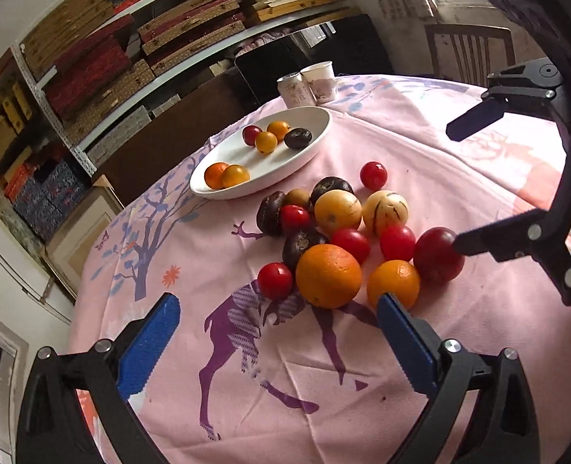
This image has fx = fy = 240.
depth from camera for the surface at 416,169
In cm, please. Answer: roughly 22.9 cm
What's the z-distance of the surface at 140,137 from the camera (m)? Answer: roughly 0.961 m
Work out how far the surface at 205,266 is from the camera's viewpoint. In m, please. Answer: roughly 0.263 m
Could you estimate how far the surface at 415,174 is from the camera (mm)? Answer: roughly 226 mm
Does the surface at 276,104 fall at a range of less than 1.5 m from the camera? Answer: yes
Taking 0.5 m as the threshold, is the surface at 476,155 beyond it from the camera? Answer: no
